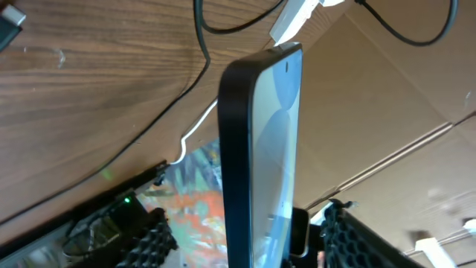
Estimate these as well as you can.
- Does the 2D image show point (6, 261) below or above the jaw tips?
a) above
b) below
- b
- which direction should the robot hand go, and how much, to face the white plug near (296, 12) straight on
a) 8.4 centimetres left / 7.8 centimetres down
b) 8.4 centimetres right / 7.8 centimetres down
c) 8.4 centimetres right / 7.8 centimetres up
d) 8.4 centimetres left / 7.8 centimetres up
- c
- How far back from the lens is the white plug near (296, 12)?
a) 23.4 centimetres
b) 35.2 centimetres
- b
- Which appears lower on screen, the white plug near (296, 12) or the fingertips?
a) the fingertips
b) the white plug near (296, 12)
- a
